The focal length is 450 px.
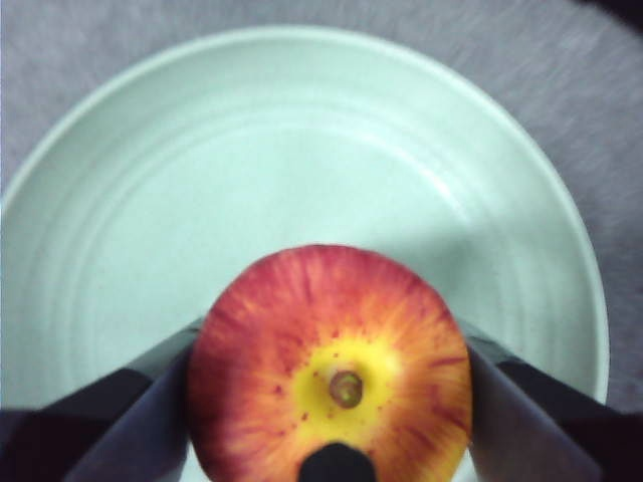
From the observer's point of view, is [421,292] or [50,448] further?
[421,292]

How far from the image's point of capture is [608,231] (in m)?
0.165

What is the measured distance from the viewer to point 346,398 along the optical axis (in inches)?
3.57

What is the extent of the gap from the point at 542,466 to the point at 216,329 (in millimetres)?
68

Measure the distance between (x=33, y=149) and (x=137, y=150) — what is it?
0.044 meters

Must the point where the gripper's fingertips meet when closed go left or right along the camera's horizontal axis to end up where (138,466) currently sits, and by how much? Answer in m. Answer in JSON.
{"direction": "left", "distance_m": 0.036}

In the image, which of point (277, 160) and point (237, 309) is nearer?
point (237, 309)

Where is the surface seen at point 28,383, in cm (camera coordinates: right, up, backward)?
(-11.0, -5.3, -16.6)

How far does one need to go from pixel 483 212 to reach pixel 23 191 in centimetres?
17.1

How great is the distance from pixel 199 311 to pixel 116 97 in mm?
91

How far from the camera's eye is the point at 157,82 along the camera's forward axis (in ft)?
0.593

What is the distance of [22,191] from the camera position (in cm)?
17.1

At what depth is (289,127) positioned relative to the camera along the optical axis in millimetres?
183

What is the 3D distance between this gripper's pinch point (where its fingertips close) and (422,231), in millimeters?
58

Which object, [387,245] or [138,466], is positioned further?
[387,245]

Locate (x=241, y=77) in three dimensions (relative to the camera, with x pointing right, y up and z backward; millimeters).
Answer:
(-35, 64, -180)

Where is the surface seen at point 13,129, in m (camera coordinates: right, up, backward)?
(-0.133, 0.047, -0.191)

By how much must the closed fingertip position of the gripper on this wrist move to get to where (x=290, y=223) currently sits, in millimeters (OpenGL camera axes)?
(-15, 32, -40)

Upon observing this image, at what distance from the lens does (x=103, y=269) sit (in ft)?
0.572

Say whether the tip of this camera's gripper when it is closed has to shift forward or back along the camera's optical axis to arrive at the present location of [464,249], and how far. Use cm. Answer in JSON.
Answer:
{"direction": "forward", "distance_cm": 3.3}

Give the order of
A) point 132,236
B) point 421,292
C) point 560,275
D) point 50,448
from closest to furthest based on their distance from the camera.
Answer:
1. point 50,448
2. point 421,292
3. point 560,275
4. point 132,236

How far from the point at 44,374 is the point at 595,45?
246 mm

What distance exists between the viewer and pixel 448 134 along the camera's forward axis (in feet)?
0.530

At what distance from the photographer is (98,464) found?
3.02 inches

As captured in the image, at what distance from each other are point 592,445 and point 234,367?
0.231ft

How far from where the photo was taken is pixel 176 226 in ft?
0.579

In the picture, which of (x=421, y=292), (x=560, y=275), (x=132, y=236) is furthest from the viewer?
(x=132, y=236)
